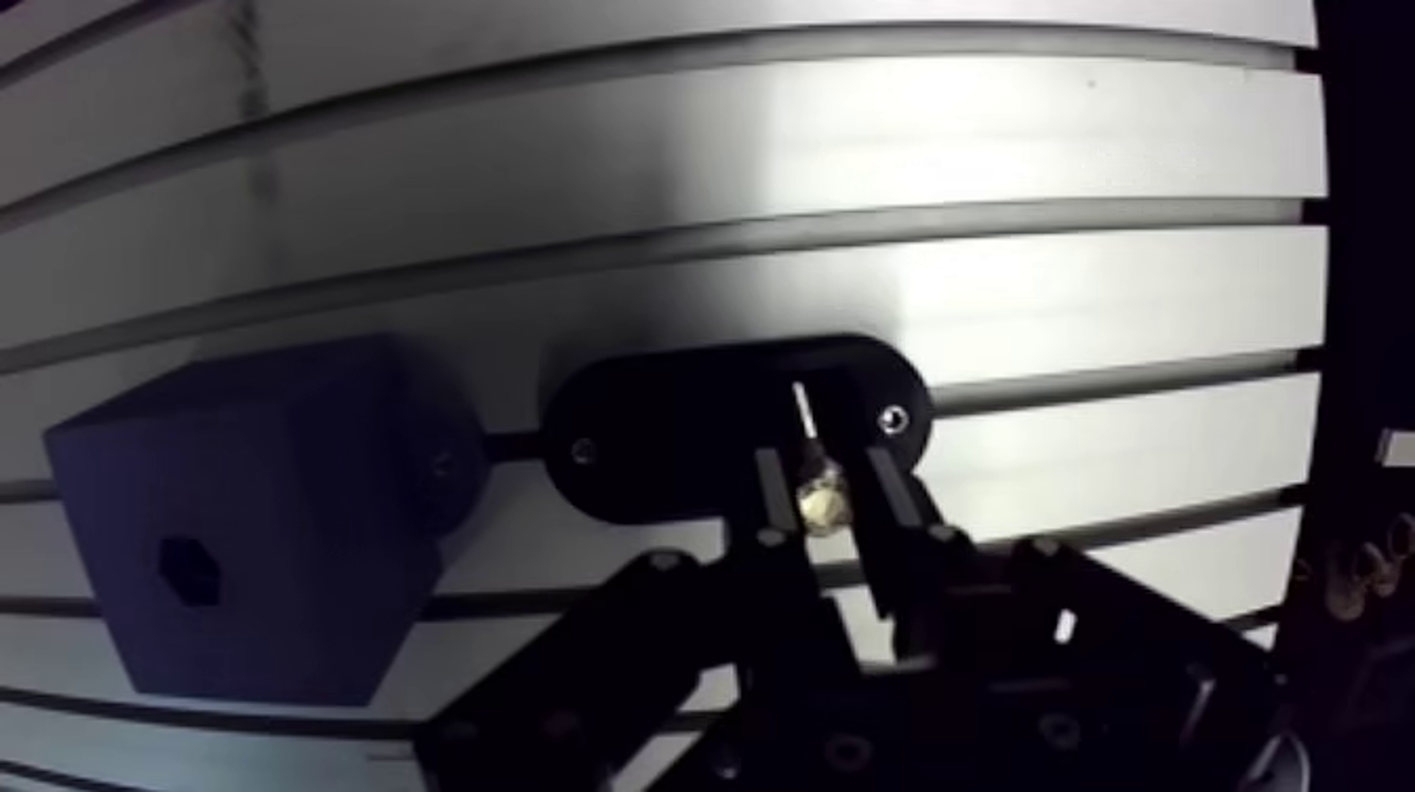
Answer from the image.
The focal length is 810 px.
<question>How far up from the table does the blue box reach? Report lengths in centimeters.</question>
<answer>7.0</answer>
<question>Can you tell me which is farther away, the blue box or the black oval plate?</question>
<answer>black oval plate</answer>
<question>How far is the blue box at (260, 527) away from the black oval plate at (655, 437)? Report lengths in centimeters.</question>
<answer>10.2</answer>
